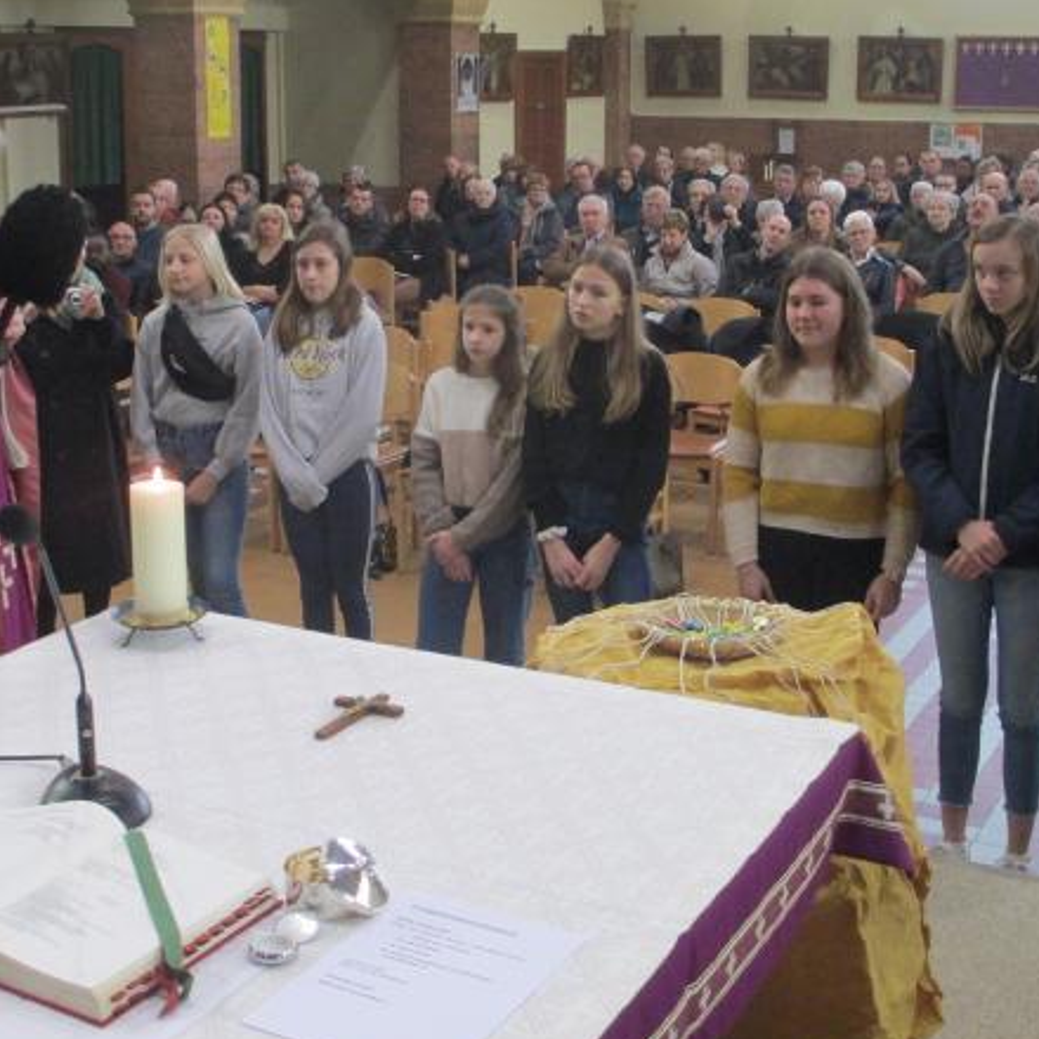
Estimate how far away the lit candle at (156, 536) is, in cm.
246.1
